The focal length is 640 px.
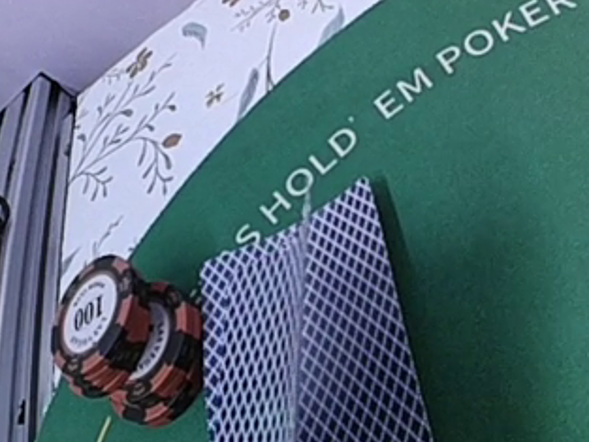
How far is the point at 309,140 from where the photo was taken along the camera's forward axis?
8.21 inches

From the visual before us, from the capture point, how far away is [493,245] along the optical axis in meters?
0.151

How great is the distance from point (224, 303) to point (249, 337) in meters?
0.017

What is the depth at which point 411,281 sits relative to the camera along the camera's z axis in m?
0.160

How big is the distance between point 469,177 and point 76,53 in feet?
1.050

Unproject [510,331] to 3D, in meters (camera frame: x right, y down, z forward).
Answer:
(0.049, 0.024, 0.138)

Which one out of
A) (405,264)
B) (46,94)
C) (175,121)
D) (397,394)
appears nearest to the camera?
(397,394)

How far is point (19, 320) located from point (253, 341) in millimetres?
170

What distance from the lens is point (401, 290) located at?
0.525ft

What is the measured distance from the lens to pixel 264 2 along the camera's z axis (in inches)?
10.85

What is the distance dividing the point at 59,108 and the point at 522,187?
33.3 cm

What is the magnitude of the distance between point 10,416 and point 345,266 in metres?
0.182

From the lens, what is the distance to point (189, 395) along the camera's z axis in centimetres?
18.0

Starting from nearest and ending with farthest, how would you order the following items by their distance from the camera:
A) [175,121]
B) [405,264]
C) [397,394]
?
[397,394] < [405,264] < [175,121]

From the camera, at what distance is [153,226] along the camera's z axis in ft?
0.769

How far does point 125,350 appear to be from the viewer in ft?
0.580

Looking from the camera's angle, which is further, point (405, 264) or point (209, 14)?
point (209, 14)

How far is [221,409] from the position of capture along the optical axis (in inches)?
6.53

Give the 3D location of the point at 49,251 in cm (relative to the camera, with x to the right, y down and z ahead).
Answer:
(-12.5, 1.4, 31.2)

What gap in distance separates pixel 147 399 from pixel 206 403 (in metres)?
0.020

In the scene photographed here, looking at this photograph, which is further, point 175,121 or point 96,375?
point 175,121

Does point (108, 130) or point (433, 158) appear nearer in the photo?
point (433, 158)

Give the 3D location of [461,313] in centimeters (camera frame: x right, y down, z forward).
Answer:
(4.0, 2.1, 14.7)
